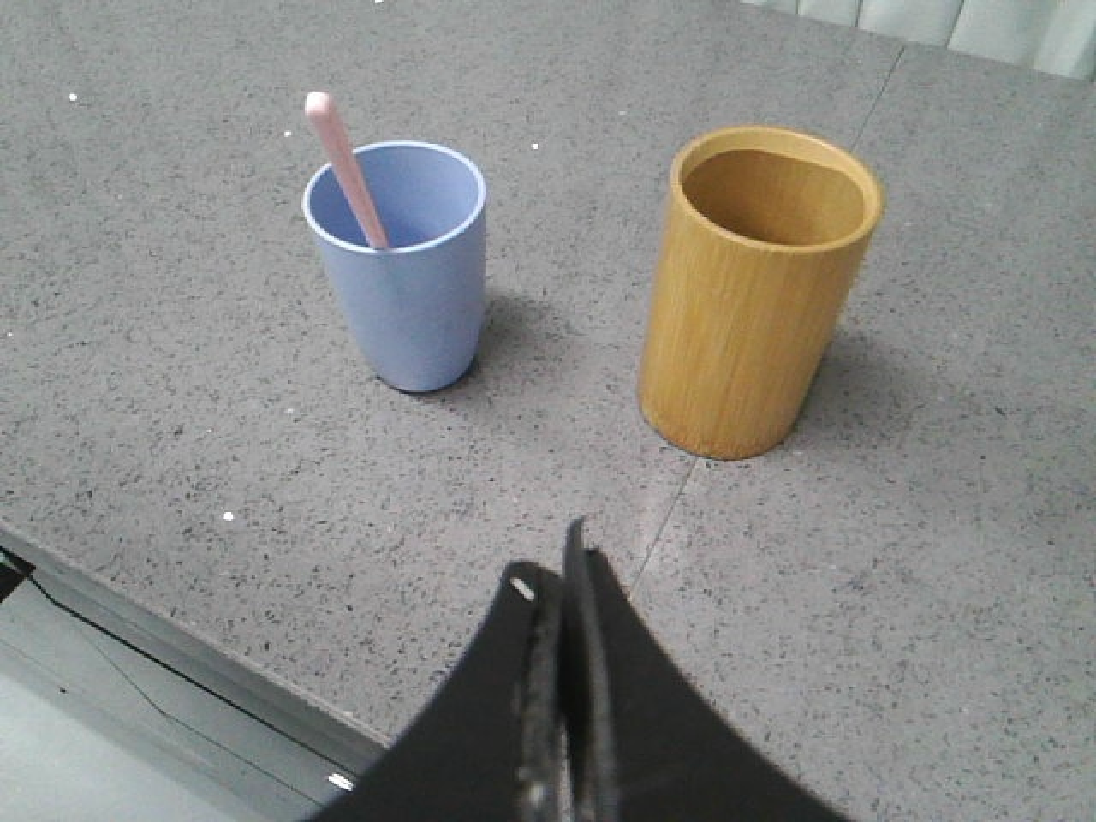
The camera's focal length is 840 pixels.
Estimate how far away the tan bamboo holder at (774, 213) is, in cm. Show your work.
Actual size ≈ 14.8 cm
Opposite edges: (672, 442), (800, 133)
Size in pixels = √((800 - 672)² + (442 - 133)²) = 334 px
Distance = focal length · actual size / size in pixels = 840 · 14.8 / 334 = 37.2 cm
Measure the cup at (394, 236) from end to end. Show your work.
Actual size ≈ 11.6 cm
Opposite edges: (394, 142), (394, 386)
Size in pixels = 386 - 142 = 244 px
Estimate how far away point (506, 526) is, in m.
0.380
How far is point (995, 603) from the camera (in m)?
0.358
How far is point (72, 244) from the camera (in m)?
0.505
